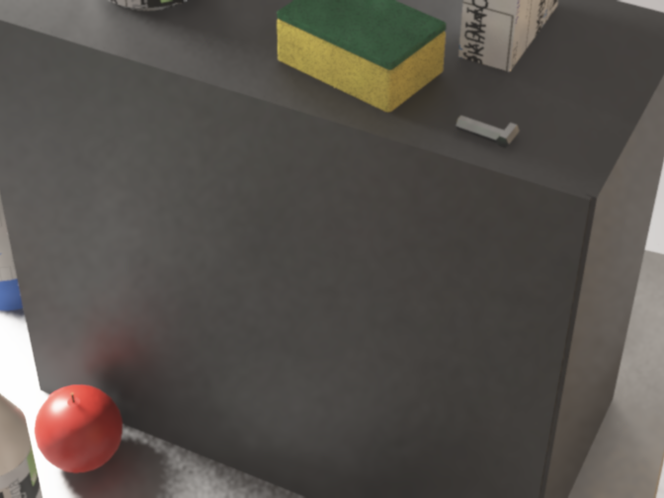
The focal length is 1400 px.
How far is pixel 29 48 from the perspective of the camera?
3.280ft

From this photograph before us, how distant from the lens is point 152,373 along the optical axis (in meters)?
1.183

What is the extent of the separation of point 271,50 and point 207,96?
5.8 centimetres

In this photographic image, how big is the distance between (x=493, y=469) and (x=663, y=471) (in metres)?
1.208

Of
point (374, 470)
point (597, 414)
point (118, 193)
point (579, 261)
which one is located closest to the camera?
point (579, 261)

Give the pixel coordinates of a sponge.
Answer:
(363,46)

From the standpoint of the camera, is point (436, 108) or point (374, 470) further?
point (374, 470)

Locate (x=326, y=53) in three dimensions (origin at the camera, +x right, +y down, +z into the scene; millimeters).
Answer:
(-4, -129, 922)

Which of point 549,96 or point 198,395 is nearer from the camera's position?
point 549,96

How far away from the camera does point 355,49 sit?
2.959ft

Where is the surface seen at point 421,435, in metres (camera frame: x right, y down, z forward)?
(0.069, 0.143, 1.070)

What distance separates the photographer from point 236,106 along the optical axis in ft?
3.087

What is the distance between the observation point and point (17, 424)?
3.463 feet

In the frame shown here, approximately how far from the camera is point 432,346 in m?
1.001

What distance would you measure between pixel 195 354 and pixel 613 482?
1.246ft

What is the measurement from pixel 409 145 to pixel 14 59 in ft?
1.027

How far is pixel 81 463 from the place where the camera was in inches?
46.36

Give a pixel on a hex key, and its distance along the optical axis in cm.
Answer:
(488, 130), 89.2 cm

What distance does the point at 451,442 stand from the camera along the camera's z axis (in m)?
1.059
